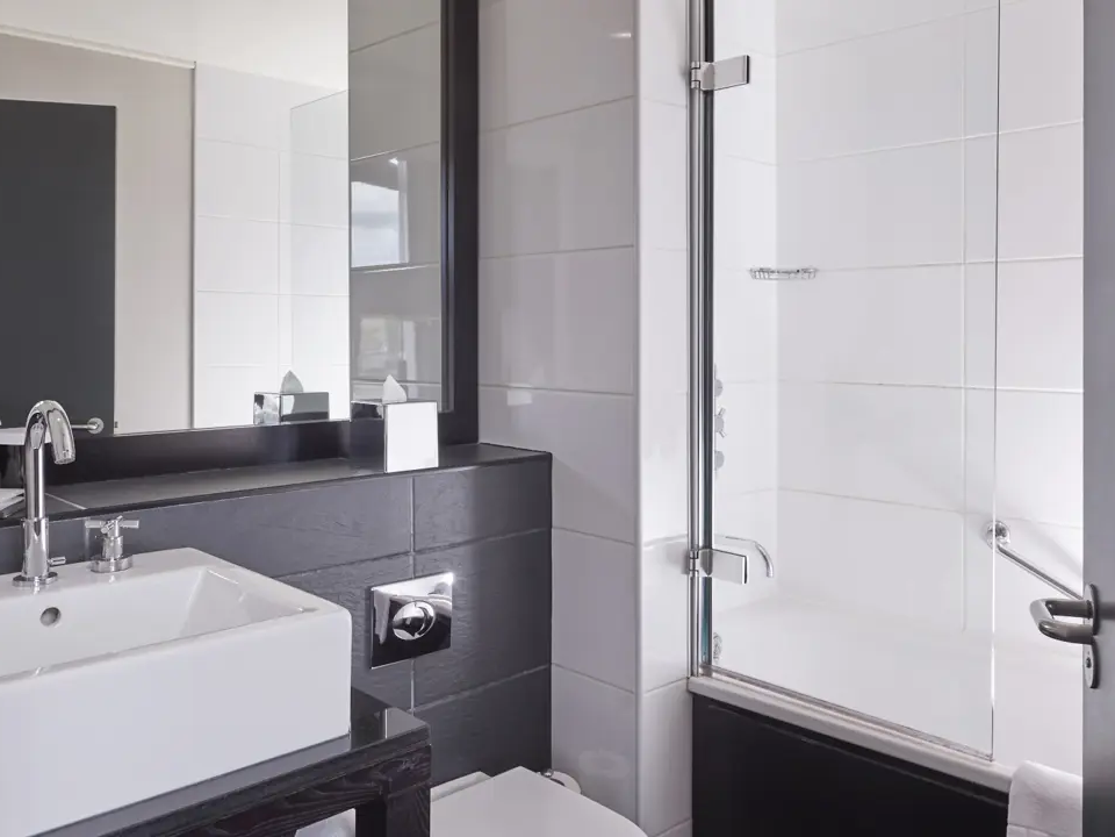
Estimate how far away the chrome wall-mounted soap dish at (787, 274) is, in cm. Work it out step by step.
Edges: (749, 274), (816, 274)
Actual size ≈ 13.2 cm
Apparent size = 816 - 749 = 67 px
Focal length ≈ 940 px
Depth = focal length × actual size / apparent size = 940 × 13.2 / 67 = 185.2 cm
